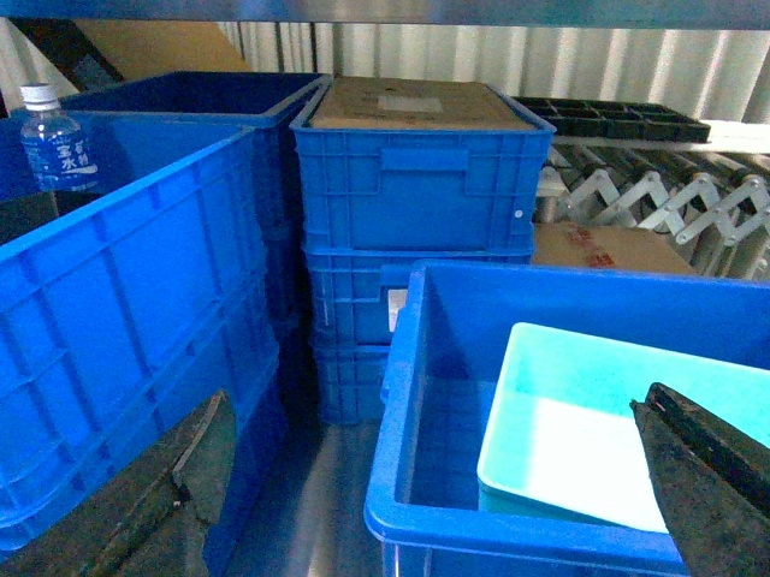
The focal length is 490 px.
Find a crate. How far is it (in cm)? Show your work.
Location: (380, 189)
Endpoints: (301, 170), (539, 170)
Size in pixels = 539 - 301 = 238 px
Actual size ≈ 29.6 cm
Depth = focal length · actual size / size in pixels = 490 · 29.6 / 238 = 60.9 cm
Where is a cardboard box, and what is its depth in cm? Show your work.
Location: (356, 102)
Endpoints: (322, 102), (507, 105)
Size in pixels = √((507 - 322)² + (105 - 102)²) = 185 px
Actual size ≈ 28.3 cm
Depth = focal length · actual size / size in pixels = 490 · 28.3 / 185 = 75.0 cm
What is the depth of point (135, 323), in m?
0.39
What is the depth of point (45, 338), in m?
0.31
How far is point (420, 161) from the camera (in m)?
0.58
